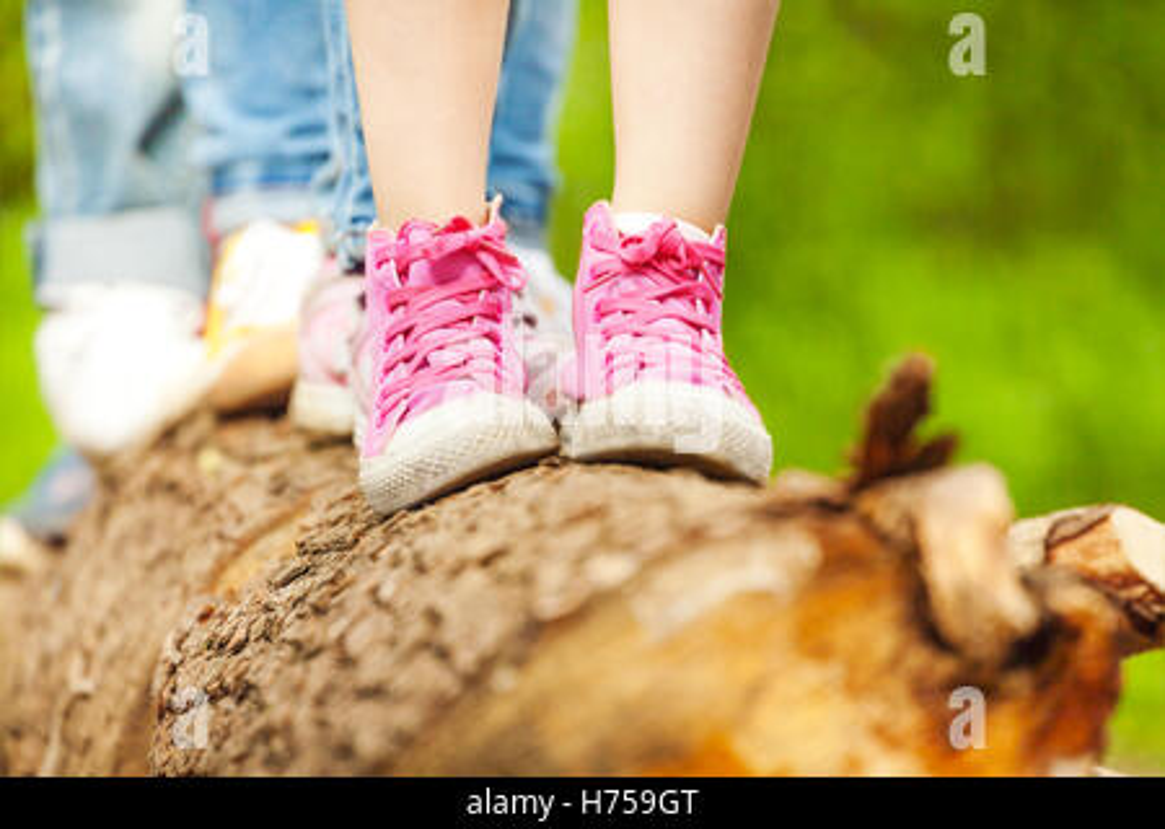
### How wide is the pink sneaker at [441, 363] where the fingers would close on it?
2.7 inches

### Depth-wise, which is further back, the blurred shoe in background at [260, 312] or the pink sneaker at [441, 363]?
the blurred shoe in background

